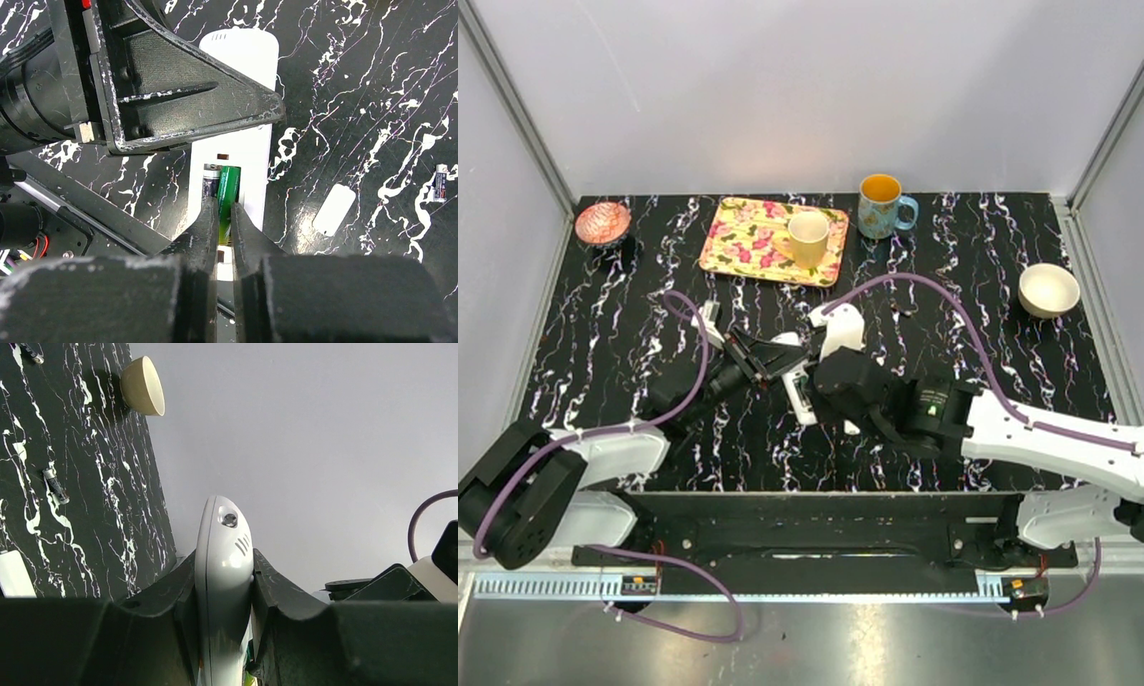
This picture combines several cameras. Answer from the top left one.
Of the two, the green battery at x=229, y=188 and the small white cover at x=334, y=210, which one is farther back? the small white cover
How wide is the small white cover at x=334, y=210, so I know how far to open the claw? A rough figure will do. 1 inch
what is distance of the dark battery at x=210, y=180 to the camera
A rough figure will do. 6 inches
